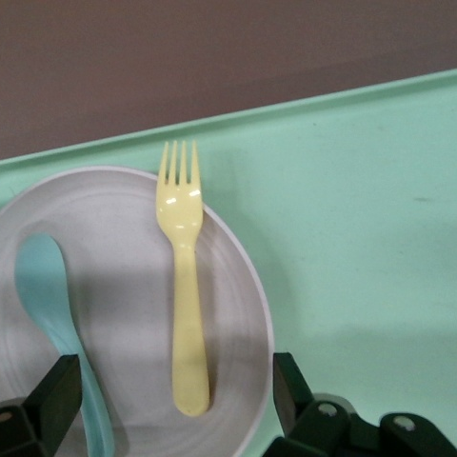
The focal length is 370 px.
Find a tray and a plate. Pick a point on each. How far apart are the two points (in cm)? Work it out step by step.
Tray: pixel (361, 197), depth ≈ 20.0 cm
Plate: pixel (96, 209), depth ≈ 23.2 cm
Difference across the image ≈ 15.3 cm
Depth difference = 23.2 - 20.0 = 3.2 cm
Distance = sqrt(difference across the image^2 + depth difference^2) = sqrt(15.3^2 + 3.2^2) = 15.6 cm
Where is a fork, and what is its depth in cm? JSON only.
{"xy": [178, 195], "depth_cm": 19.6}
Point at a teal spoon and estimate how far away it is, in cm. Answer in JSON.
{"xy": [41, 281], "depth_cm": 23.5}
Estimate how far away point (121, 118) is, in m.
0.234
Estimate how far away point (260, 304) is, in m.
0.191
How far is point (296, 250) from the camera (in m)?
0.208
